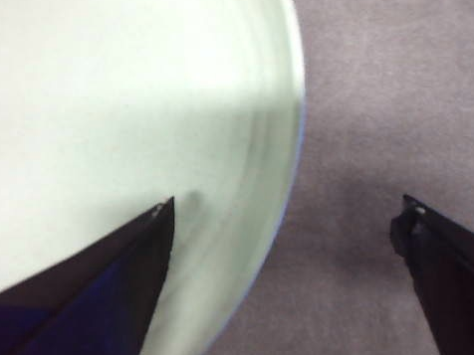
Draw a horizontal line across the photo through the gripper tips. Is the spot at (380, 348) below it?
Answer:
Yes.
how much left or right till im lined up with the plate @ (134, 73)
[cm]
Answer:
Best guess: 6.0cm left.
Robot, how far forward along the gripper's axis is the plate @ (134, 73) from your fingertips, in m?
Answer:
The plate @ (134, 73) is 0.058m ahead.
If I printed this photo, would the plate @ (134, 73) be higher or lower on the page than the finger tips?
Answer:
In the photo, the plate @ (134, 73) appears higher than the finger tips.
